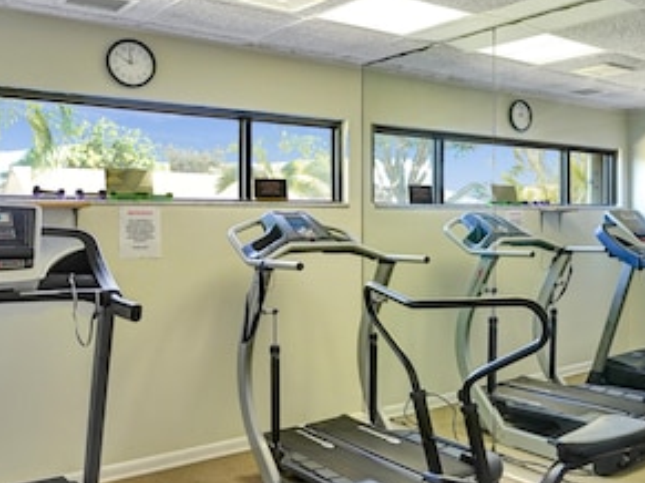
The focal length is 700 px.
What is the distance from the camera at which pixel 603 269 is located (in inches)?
176

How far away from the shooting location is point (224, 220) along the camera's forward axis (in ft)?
14.6

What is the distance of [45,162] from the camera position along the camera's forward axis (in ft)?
13.6

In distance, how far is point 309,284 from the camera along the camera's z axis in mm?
4706

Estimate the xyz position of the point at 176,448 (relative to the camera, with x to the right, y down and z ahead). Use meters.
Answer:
(-0.82, 1.21, 4.35)

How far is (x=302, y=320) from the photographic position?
15.3 feet

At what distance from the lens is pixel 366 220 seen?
4977mm

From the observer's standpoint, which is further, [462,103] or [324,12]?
[462,103]

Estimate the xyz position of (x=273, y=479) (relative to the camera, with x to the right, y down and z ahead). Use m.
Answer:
(-0.22, 1.20, 3.65)

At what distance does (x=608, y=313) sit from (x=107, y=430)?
124 inches

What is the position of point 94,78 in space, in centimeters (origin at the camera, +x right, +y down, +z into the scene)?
(-121, -90, 411)

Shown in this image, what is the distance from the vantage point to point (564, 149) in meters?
4.90

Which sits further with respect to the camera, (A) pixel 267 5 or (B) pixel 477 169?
(B) pixel 477 169

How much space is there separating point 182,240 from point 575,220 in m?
2.58

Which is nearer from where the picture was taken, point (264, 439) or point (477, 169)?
point (264, 439)

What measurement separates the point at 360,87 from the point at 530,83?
4.01ft

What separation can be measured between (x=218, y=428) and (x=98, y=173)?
1661 mm

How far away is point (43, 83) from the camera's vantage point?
400 cm

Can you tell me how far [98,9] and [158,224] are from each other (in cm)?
119

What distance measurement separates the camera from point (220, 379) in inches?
176

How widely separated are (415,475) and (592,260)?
2.07 m
